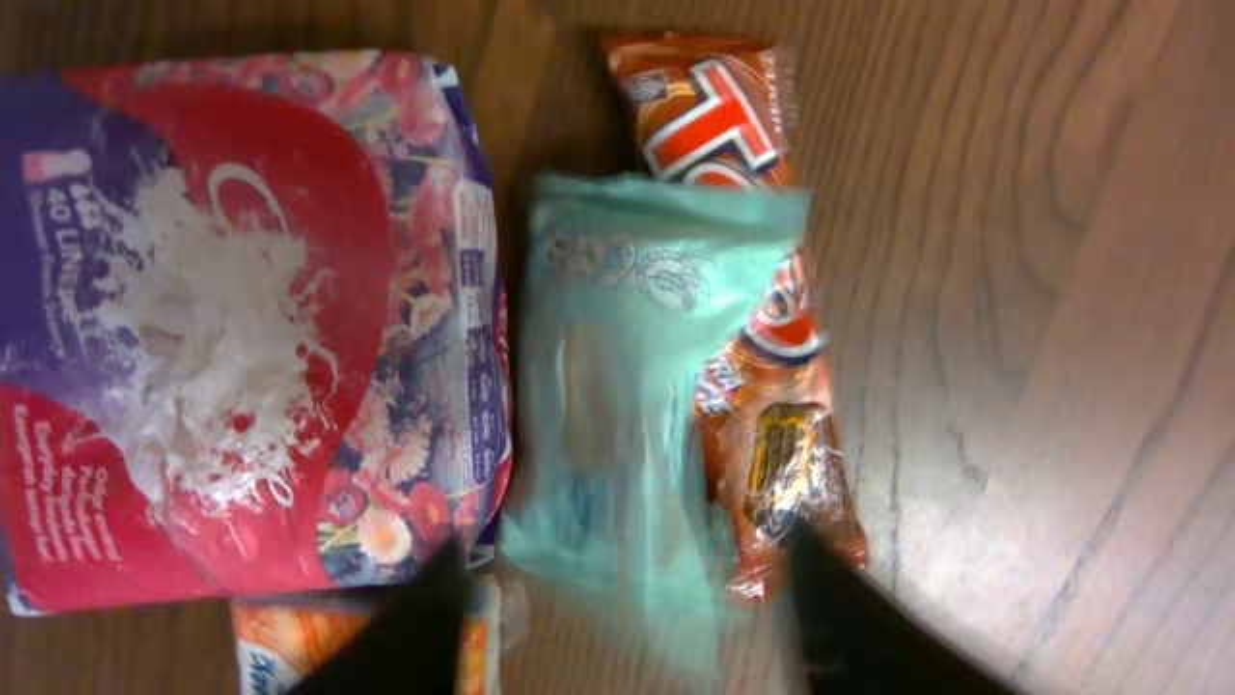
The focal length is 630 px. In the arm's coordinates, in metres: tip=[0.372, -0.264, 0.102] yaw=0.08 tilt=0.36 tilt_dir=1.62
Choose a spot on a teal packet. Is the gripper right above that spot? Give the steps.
Teal packet: pixel (647, 387)
Going straight down, the gripper lands at: (609, 453)
Error right in the picture ≈ 0.010 m
Error up in the picture ≈ 0.018 m
Picture right, in the arm's axes = (cos(yaw), sin(yaw)) = (cos(0.08), sin(0.08)) = (0.997, 0.080)
Picture up, in the arm's axes = (-sin(yaw), cos(yaw)) = (-0.080, 0.997)
Move = error right * picture right + error up * picture up = 0.010 * (0.997, 0.080) + 0.018 * (-0.080, 0.997) = (0.009, 0.019) m
New position = tip + move = (0.372, -0.264) + (0.009, 0.019) = (0.381, -0.245) m
Distance to move = sqrt(0.009^2 + 0.019^2) = 0.021 m
Lined up (within 0.02 m)? 0.021 >= 0.02, so no
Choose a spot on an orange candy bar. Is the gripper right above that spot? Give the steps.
Orange candy bar: pixel (718, 116)
Going straight down, the gripper lands at: (609, 453)
Error right in the picture ≈ 0.030 m
Error up in the picture ≈ 0.092 m
Picture right, in the arm's axes = (cos(yaw), sin(yaw)) = (cos(0.08), sin(0.08)) = (0.997, 0.080)
Picture up, in the arm's axes = (-sin(yaw), cos(yaw)) = (-0.080, 0.997)
Move = error right * picture right + error up * picture up = 0.030 * (0.997, 0.080) + 0.092 * (-0.080, 0.997) = (0.023, 0.094) m
New position = tip + move = (0.372, -0.264) + (0.023, 0.094) = (0.395, -0.170) m
Distance to move = sqrt(0.023^2 + 0.094^2) = 0.097 m
Lined up (within 0.02 m)? 0.097 >= 0.02, so no
